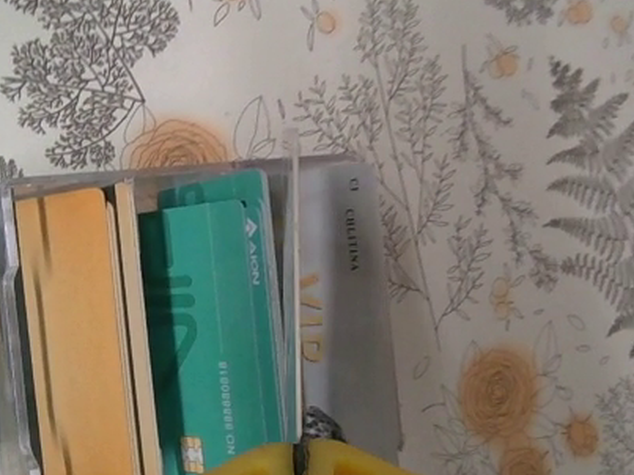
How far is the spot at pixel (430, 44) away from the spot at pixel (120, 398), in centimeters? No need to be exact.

20 cm

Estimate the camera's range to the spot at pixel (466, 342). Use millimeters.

277 mm

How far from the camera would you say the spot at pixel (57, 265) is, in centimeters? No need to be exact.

18 cm

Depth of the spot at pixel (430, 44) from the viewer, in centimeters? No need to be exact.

28 cm

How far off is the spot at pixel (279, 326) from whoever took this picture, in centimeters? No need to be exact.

17 cm

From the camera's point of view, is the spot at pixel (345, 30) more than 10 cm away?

Yes

